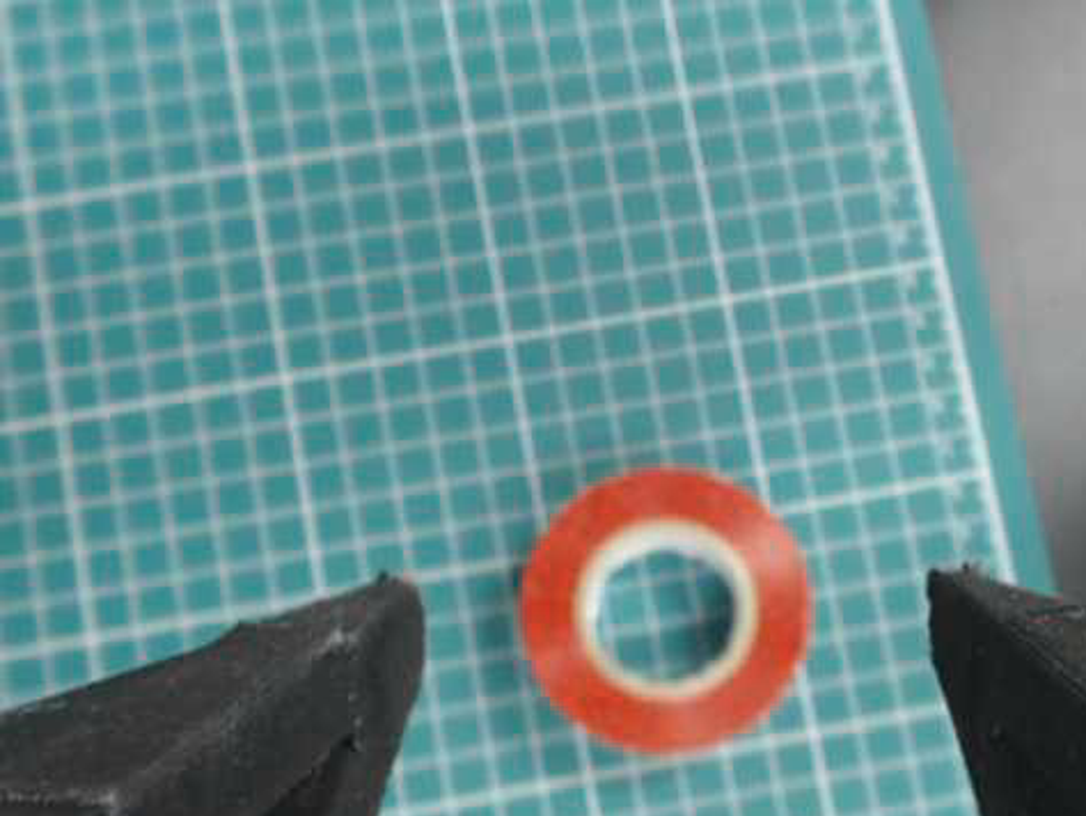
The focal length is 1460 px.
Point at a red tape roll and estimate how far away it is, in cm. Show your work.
Location: (638, 514)
Opposite edges: (541, 540), (790, 678)
Apparent size = √((790 − 541)² + (678 − 540)²) = 285 px
Physical size ≈ 6.0 cm
Depth = focal length × physical size ÷ apparent size = 1460 × 6.0 ÷ 285 = 30.7 cm
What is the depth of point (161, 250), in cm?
33.4
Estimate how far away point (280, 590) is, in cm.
32.4
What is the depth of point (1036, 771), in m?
0.141
